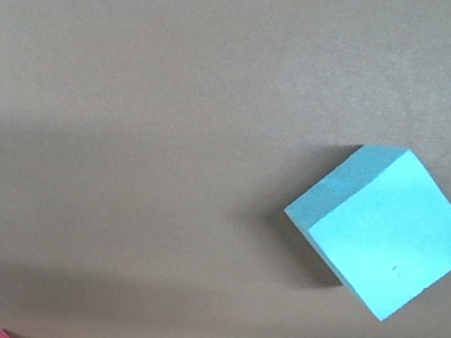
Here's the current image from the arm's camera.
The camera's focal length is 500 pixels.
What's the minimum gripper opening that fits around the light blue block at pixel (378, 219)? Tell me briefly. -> For the light blue block at pixel (378, 219), the width is 6.1 centimetres.
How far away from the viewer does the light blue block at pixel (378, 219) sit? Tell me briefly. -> The light blue block at pixel (378, 219) has a depth from the camera of 23.0 centimetres.
